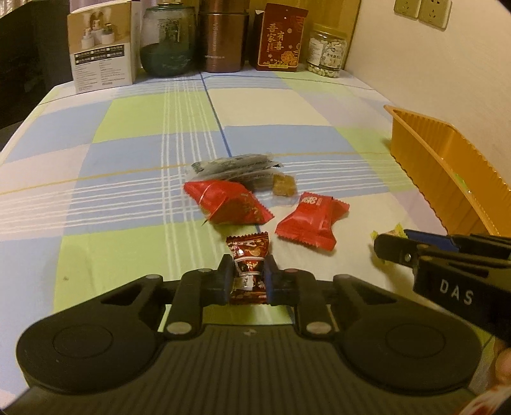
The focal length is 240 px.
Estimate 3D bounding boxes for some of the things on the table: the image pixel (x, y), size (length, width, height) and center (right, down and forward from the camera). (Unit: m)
1. red wrapped candy: [221, 202], [0.072, 0.031, 0.034], [-0.020, 0.002, 0.187] m
2. red wrapped candy: [310, 223], [0.063, 0.046, 0.025], [0.052, 0.009, 0.198] m

